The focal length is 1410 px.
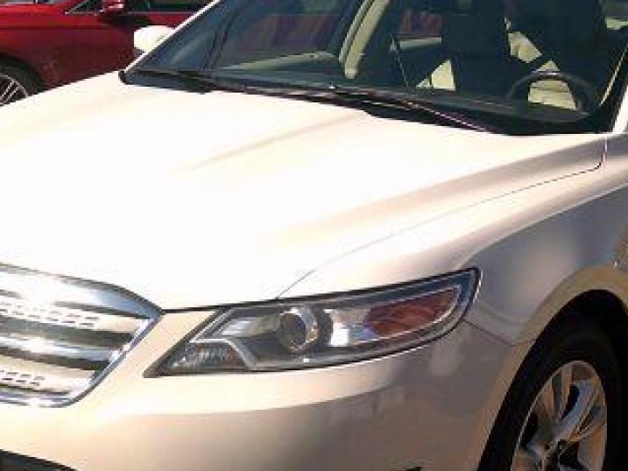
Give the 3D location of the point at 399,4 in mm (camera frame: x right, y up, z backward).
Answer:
(285, 762, -4718)

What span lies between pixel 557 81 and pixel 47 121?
1495 mm

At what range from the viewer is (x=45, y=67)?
1010 cm

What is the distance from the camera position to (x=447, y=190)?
11.4 feet

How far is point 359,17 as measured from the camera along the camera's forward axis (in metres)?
4.81

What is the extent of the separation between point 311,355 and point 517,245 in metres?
0.64

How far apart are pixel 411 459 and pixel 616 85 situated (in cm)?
155

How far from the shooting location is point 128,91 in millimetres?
4589

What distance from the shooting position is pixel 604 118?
402 centimetres

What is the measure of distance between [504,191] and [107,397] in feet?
3.83

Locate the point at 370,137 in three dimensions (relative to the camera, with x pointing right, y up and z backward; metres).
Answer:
(0.15, 0.27, -3.87)

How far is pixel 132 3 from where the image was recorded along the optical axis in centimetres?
1048

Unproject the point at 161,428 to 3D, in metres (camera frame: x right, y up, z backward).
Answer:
(-0.32, -0.40, -2.94)

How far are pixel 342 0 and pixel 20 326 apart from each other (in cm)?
223

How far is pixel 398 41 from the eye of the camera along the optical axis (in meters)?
4.58

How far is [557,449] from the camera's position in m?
3.60

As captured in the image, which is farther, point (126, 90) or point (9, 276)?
point (126, 90)

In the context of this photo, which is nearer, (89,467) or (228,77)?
(89,467)

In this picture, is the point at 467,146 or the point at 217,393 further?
the point at 467,146

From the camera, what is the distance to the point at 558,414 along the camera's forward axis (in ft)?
11.7

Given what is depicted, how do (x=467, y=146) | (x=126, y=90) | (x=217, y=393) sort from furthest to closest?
(x=126, y=90), (x=467, y=146), (x=217, y=393)

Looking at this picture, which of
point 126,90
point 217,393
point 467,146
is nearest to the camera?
point 217,393

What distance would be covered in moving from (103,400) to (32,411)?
158 millimetres
